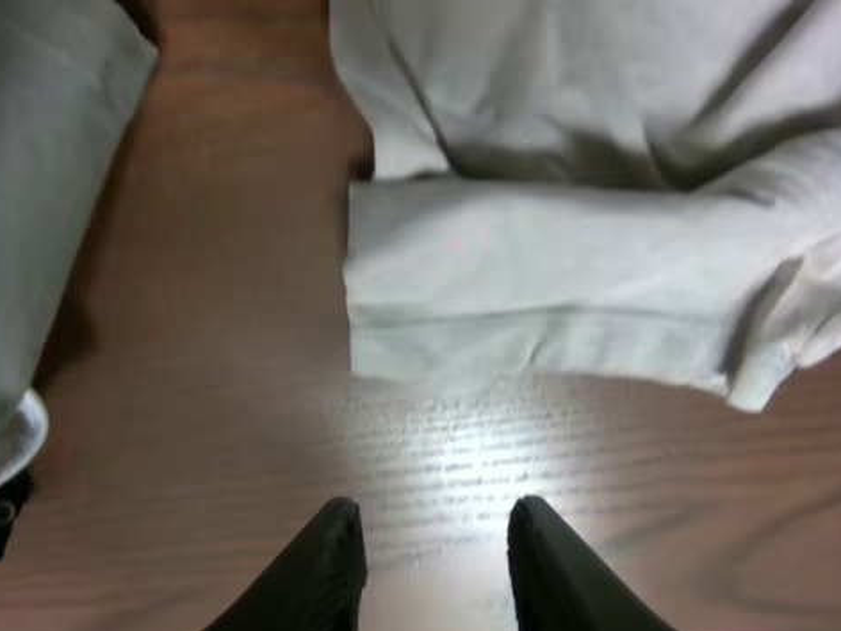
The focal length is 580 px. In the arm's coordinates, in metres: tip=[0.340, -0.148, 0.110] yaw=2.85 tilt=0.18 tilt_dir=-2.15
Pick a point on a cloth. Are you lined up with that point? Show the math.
Cloth: at (685, 193)
Going straight down, the gripper lands at: (418, 321)
Error right in the picture: about 0.093 m
Error up in the picture: about 0.046 m
Picture right, in the arm's axes = (cos(yaw), sin(yaw)) = (cos(2.85), sin(2.85)) = (-0.958, 0.287)
Picture up, in the arm's axes = (-sin(yaw), cos(yaw)) = (-0.287, -0.958)
Move = error right * picture right + error up * picture up = 0.093 * (-0.958, 0.287) + 0.046 * (-0.287, -0.958) = (-0.102, -0.017) m
Goal = tip + move = (0.340, -0.148) + (-0.102, -0.017) = (0.238, -0.165) m
Length of the move = sqrt((-0.102)^2 + (-0.017)^2) = 0.103 m
Lined up (within 0.02 m)? 0.103 >= 0.02, so no
